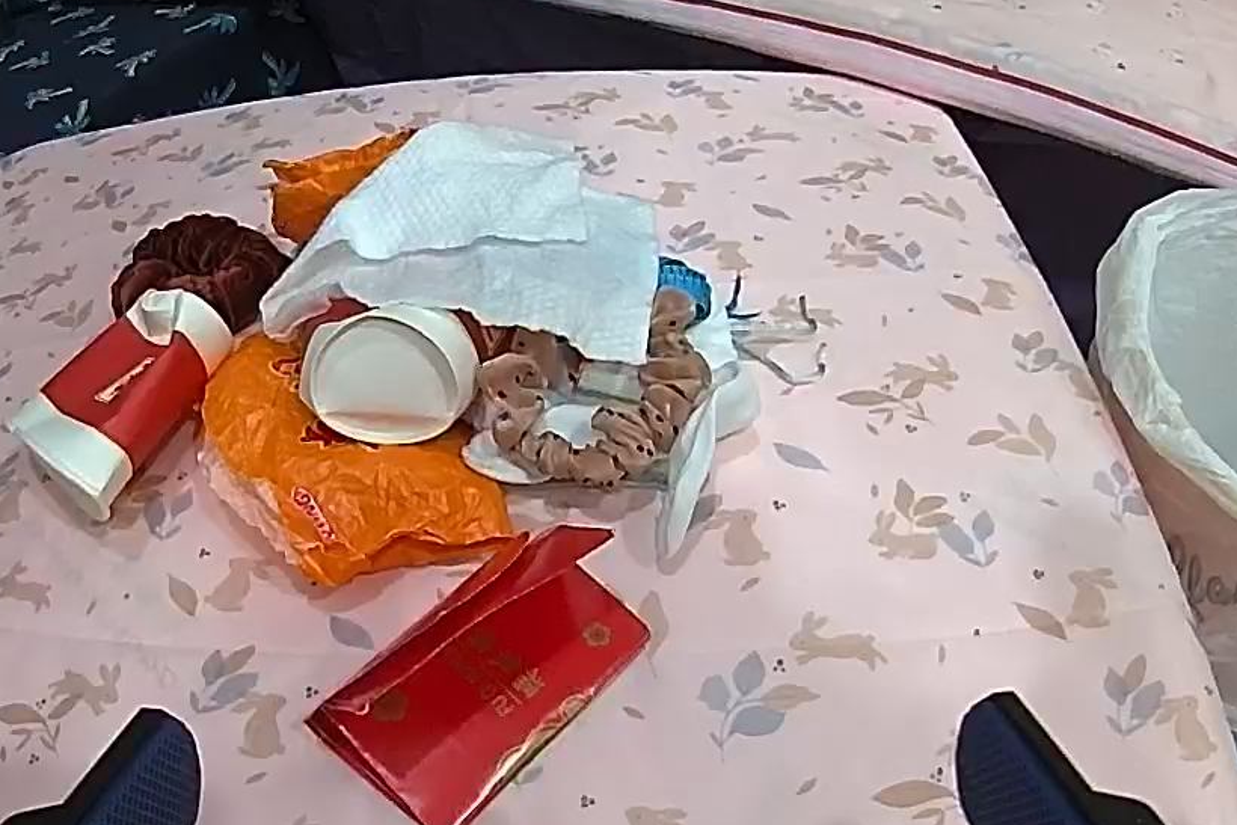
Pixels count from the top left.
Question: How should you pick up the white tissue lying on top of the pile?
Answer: Pinch a raised fold gently and lift it slowly so that it doesn't tear or drag the items beneath it.

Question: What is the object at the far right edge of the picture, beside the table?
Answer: A bin with a white liner

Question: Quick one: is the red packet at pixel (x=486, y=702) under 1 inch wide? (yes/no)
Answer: no

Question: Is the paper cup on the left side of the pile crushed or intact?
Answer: Crushed

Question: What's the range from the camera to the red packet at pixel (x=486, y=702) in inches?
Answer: about 10.2 inches

